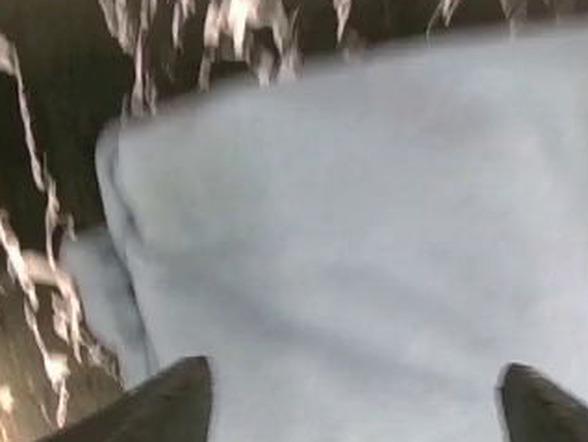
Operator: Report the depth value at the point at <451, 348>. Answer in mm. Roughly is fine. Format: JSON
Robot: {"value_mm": 279}
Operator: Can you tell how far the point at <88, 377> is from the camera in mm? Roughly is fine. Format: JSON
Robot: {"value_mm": 282}
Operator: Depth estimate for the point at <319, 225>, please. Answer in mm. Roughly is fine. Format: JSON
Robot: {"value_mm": 270}
